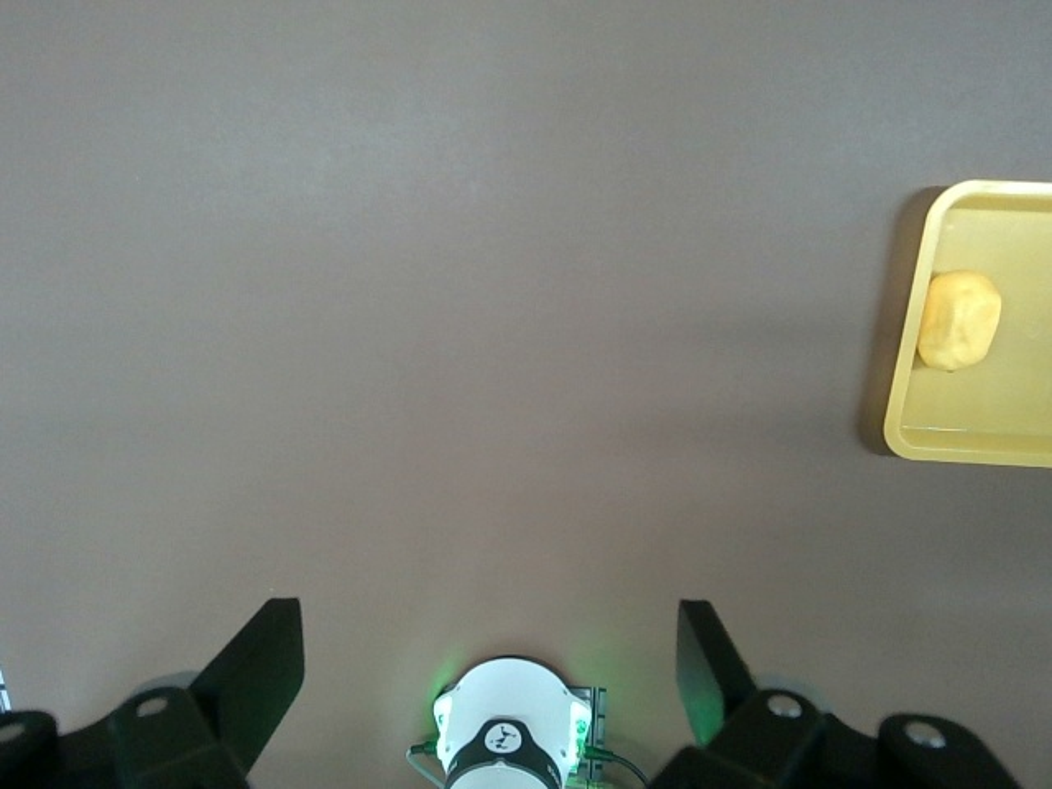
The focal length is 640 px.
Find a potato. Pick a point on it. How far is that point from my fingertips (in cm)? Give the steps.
Where the fingertips would meet: at (491, 642), depth ≈ 16.4 cm
Potato: at (959, 319), depth ≈ 56.5 cm
Ahead = object depth - fingertip depth = 56.5 - 16.4 = 40.1 cm
Right of the fingertips ≈ 39.3 cm
Down from the fingertips ≈ -13.5 cm
Total distance = √(ahead² + right² + down²) = √(40.1² + 39.3² + (-13.5)²) = 57.7 cm
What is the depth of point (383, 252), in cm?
62.6
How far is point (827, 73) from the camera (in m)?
0.56
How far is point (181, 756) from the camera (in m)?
0.09
